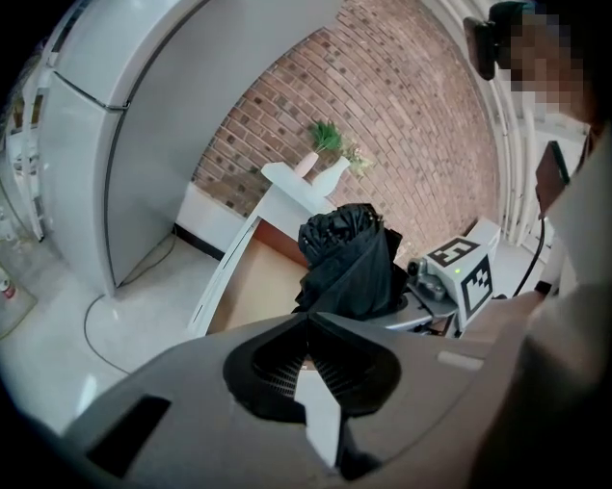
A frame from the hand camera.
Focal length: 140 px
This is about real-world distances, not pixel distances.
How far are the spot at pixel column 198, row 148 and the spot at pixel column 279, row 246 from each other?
59.5 cm
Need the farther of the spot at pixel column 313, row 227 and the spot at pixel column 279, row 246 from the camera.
the spot at pixel column 279, row 246
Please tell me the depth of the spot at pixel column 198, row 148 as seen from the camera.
49.1 cm
